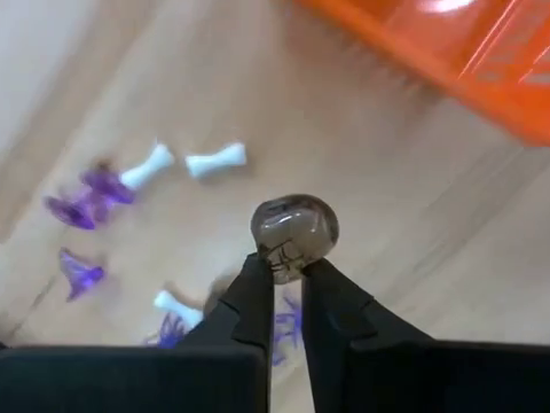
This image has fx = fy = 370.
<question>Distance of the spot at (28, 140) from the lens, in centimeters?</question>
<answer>about 16.0 centimeters</answer>
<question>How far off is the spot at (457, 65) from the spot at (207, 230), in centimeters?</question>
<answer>about 12.3 centimeters</answer>
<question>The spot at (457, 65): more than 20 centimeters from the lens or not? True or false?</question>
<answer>false</answer>
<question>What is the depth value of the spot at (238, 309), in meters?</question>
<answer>about 0.070 meters</answer>
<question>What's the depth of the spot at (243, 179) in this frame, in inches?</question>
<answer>about 6.4 inches</answer>
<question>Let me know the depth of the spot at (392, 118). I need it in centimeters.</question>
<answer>about 15.5 centimeters</answer>
